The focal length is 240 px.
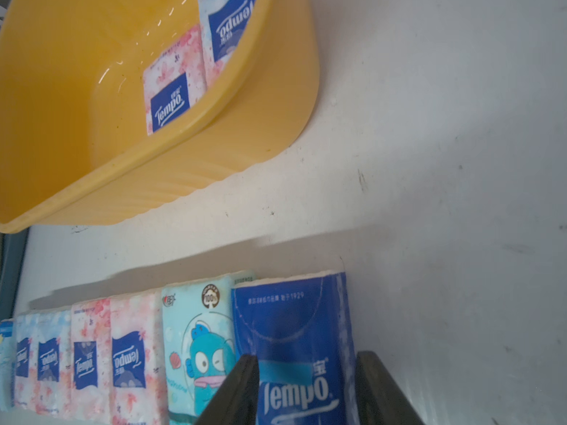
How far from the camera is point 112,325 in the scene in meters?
0.145

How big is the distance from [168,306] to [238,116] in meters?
0.093

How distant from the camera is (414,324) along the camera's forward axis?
103 mm

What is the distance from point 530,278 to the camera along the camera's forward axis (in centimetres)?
8.9

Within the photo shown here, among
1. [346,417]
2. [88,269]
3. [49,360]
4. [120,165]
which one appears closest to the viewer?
[346,417]

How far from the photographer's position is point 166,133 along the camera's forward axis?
0.304 feet

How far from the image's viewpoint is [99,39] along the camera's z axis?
21.1 cm

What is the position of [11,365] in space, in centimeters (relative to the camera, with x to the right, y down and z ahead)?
(-23.8, 12.5, 20.8)

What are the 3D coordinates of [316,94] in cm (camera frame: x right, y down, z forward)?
(1.8, -5.9, 13.3)

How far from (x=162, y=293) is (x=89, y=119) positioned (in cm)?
19.7

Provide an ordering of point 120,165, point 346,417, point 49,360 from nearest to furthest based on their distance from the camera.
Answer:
point 346,417, point 120,165, point 49,360

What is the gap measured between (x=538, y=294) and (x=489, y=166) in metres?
0.047

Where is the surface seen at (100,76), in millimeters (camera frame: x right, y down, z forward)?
(-173, -119, 231)

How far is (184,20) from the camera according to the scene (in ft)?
0.615

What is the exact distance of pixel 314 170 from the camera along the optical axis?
0.130 m

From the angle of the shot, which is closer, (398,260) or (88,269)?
(398,260)

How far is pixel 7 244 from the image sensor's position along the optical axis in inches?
11.08

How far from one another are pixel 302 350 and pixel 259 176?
0.299ft

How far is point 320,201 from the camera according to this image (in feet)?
0.417

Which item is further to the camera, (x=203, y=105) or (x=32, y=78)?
(x=32, y=78)

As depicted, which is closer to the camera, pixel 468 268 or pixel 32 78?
pixel 468 268

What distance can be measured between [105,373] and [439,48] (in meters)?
0.240

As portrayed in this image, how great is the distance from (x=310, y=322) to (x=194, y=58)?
129 millimetres
